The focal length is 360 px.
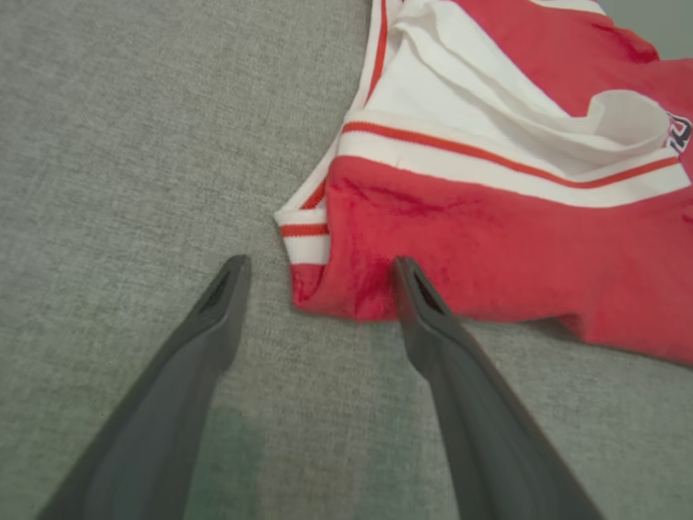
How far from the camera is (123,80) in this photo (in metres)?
0.100

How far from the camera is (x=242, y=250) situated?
9.7cm

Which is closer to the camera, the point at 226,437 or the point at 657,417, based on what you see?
the point at 226,437

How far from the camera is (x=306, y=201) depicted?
0.107 meters

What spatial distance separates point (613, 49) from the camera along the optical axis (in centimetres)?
22.7

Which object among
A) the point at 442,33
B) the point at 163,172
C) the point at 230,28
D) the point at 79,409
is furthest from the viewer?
the point at 442,33

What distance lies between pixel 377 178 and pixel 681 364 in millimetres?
146

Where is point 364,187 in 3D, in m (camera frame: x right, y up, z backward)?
(0.006, 0.023, -0.109)

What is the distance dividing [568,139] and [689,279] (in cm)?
8.0

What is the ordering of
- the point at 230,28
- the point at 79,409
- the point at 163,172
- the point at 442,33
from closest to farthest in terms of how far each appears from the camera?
the point at 79,409
the point at 163,172
the point at 230,28
the point at 442,33

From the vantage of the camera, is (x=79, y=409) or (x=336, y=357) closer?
(x=79, y=409)

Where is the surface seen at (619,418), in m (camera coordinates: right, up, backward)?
(0.093, -0.054, -0.128)

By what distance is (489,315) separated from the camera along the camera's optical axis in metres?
0.115

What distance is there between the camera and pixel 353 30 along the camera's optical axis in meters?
0.147

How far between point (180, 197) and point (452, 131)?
9.3cm

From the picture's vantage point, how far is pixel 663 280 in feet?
0.482

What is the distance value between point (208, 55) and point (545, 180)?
5.20 inches

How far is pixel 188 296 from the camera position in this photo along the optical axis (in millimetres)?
88

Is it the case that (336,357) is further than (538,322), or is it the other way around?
(538,322)

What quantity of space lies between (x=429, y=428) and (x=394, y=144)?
86mm

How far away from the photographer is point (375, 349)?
103 mm

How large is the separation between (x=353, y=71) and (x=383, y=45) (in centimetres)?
2.1

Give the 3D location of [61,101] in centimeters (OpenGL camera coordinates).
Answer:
(-8.3, 4.6, -9.1)
